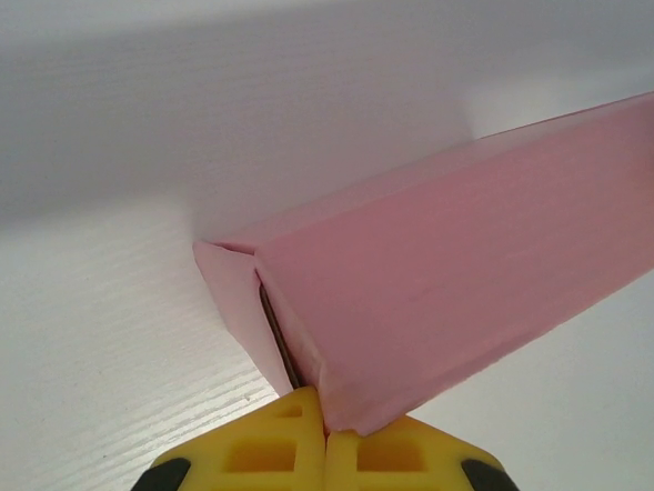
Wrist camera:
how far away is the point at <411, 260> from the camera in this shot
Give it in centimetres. ~10.0 centimetres
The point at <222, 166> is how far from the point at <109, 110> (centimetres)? ~4.5 centimetres
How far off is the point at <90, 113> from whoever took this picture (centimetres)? ~15.5 centimetres
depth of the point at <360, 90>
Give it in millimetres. ~201 millimetres
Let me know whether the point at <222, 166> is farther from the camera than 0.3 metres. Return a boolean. false
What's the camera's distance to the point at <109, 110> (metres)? ~0.158 metres
